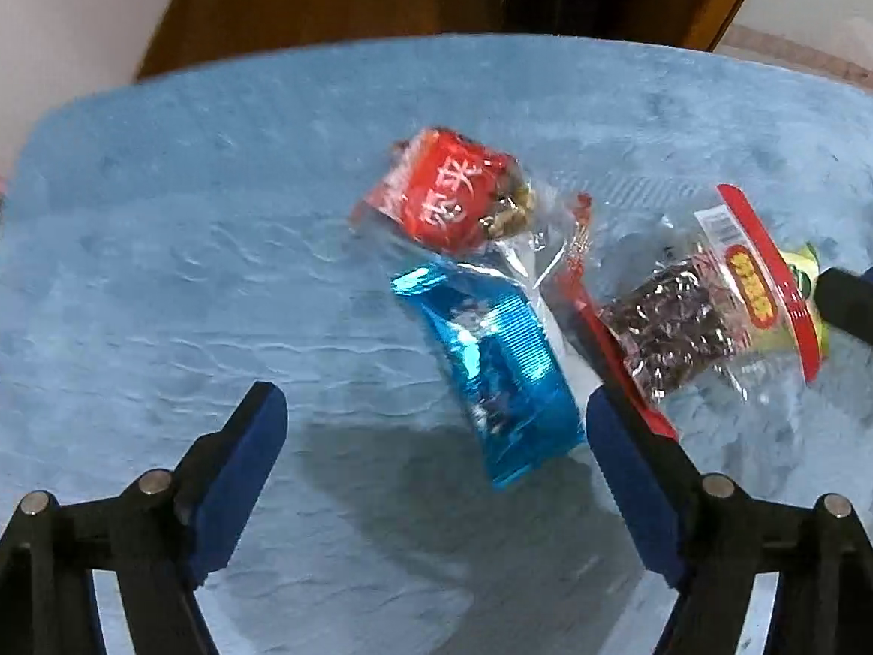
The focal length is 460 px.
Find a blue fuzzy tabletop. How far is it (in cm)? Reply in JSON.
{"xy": [148, 225], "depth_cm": 17.2}
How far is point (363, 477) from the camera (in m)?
0.142
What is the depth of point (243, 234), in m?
0.169
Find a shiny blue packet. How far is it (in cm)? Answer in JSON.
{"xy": [493, 372], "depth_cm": 13.4}
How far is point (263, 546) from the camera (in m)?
0.135
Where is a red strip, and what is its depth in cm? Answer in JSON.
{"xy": [770, 278], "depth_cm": 13.2}
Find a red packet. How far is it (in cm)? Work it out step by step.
Position in the image: (444, 197)
Edges: (396, 156), (516, 233)
Size in the image = √((516 - 396)² + (233 - 156)²) = 143 px
Actual size ≈ 4.6 cm
Depth = focal length · actual size / size in the image = 460 · 4.6 / 143 = 14.8 cm
